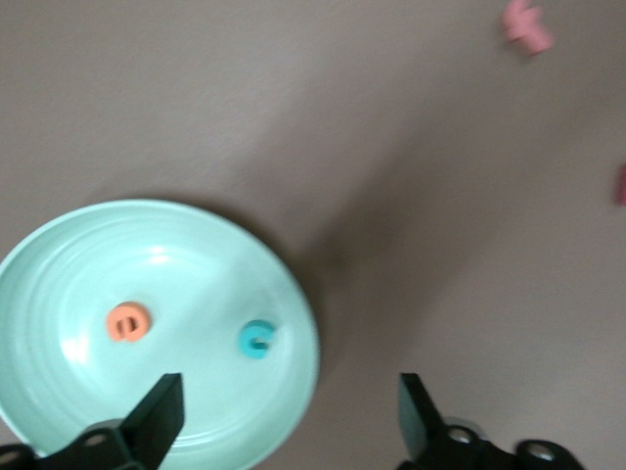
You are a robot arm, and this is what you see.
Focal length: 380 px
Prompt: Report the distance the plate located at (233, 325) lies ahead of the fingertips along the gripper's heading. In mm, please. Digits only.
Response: 84

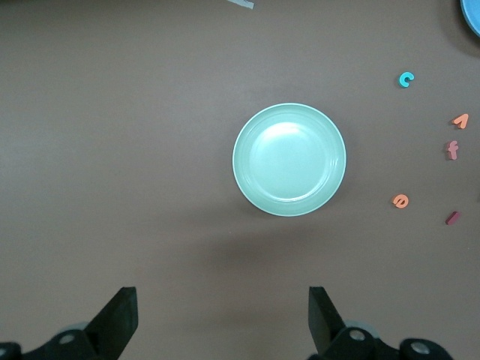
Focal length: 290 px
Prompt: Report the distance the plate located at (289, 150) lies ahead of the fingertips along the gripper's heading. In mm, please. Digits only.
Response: 368

